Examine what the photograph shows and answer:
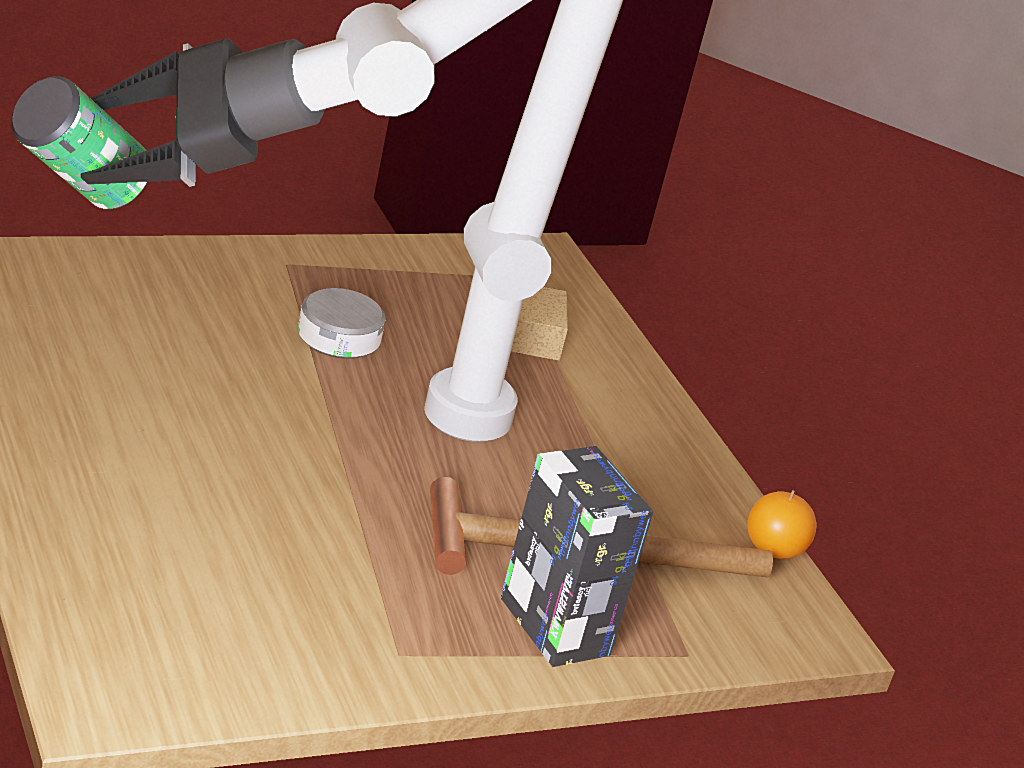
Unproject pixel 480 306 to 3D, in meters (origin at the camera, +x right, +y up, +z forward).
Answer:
(-0.029, 0.072, 2.013)

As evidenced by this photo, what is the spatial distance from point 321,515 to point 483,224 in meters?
0.309

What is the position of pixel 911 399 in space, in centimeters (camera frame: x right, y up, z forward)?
(69.5, -2.7, 374.8)

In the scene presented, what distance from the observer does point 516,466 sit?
6.729ft

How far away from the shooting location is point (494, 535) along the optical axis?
1.922m

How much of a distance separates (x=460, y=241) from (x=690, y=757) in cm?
83.0

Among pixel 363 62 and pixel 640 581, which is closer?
pixel 363 62

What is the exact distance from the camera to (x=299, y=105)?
1739 mm

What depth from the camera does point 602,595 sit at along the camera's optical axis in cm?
178.7

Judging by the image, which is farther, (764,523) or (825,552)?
(825,552)

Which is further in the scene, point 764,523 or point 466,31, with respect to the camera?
point 764,523

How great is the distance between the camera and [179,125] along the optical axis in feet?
5.767

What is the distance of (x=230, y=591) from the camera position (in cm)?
180.9

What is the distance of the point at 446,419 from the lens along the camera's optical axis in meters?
2.061

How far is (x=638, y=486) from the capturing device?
2069mm

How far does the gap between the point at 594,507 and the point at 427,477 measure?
0.985ft

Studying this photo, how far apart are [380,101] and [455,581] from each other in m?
0.433

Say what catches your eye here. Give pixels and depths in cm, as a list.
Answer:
- can (341, 323): 213.6 cm
